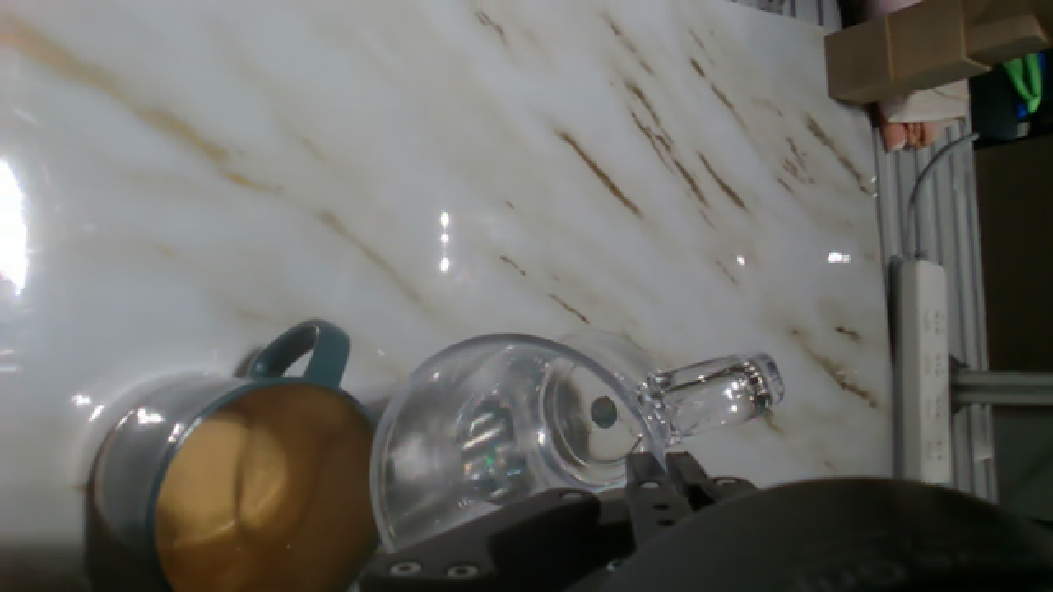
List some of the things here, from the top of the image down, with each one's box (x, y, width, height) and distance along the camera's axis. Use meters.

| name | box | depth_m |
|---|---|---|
| brown cardboard box | [826, 0, 164, 104] | 0.637 |
| white power strip | [893, 261, 60, 226] | 0.719 |
| teal mug | [90, 321, 287, 271] | 0.262 |

